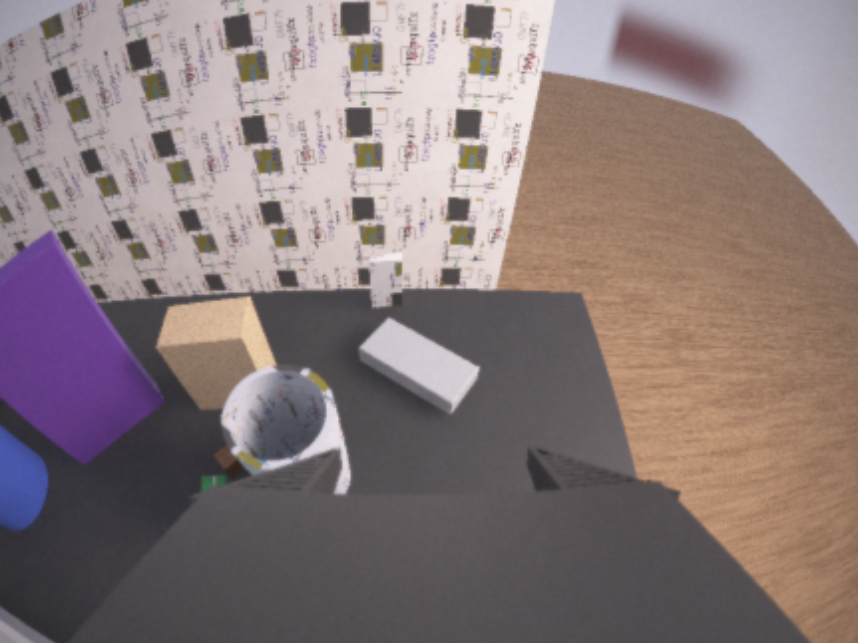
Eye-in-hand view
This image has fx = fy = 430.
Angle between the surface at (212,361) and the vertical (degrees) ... 0
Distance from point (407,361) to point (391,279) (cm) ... 7
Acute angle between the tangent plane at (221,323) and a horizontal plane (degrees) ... 0
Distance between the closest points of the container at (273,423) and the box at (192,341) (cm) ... 3
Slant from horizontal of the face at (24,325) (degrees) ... 90
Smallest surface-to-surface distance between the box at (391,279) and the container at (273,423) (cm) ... 13
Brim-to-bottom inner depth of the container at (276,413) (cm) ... 8
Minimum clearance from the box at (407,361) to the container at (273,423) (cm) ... 7
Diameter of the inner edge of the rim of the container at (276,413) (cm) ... 5
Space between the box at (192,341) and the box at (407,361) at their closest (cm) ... 7
